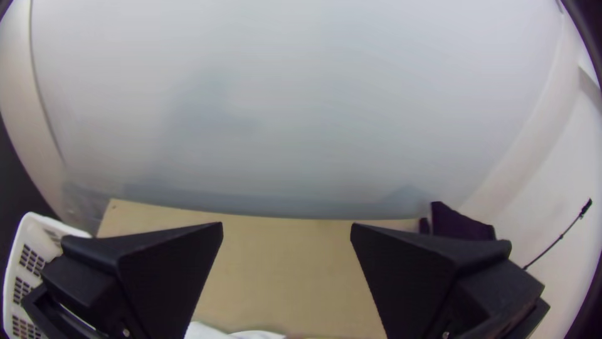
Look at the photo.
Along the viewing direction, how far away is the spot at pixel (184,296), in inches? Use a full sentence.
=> The camera sees the spot at pixel (184,296) at a depth of 2.6 in.
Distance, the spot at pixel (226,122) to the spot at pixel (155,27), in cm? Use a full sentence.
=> The 3D distance between the spot at pixel (226,122) and the spot at pixel (155,27) comes to 27.8 cm.
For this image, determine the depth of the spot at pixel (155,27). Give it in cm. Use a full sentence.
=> The spot at pixel (155,27) lies at roughly 30.0 cm from the camera.
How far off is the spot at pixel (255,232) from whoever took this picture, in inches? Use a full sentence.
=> Looking through the camera, the spot at pixel (255,232) is about 19.9 in away.
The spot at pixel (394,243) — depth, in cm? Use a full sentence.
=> From the lens, the spot at pixel (394,243) is about 7.0 cm away.
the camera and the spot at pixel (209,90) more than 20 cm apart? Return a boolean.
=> True
